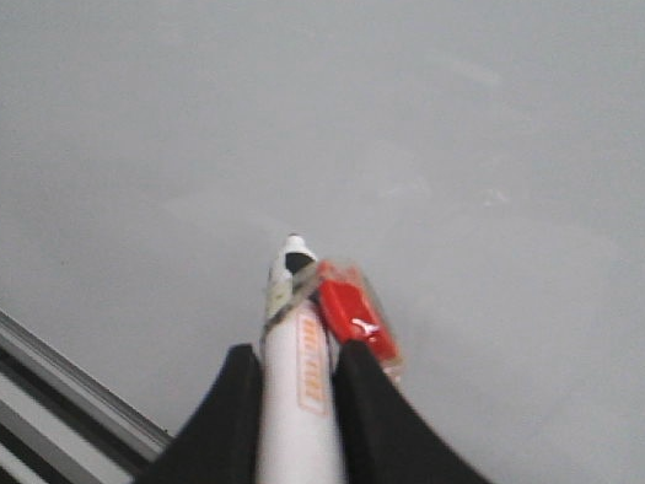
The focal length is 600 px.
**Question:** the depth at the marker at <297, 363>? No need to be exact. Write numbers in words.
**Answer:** Eleven centimetres

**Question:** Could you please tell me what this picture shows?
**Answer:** A white, pen-like object with a dark band near its tip sits between two dark gripper fingers, next to a small shiny red item, against a plain grey surface.

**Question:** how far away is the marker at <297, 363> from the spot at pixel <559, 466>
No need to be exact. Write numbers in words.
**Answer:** Fourteen centimetres

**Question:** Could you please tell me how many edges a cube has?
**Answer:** Twelve edges

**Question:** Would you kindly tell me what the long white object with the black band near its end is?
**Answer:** It looks like a marker.

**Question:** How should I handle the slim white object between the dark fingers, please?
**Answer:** Please grip it gently around its body and avoid pressing on its tip.

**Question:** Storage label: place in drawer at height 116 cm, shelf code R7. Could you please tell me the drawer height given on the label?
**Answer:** 116 cm

